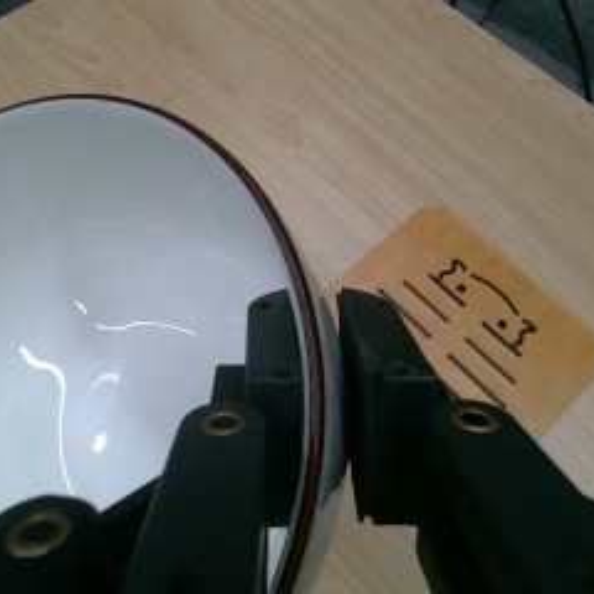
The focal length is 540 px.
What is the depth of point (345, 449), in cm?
8.8
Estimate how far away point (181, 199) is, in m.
0.153
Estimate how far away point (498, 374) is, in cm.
30.1
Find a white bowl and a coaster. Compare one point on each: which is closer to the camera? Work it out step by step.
White bowl: pixel (18, 322), depth: about 18.1 cm
Coaster: pixel (516, 355), depth: about 30.5 cm
Compare the depths: 18.1 < 30.5
Closer: white bowl
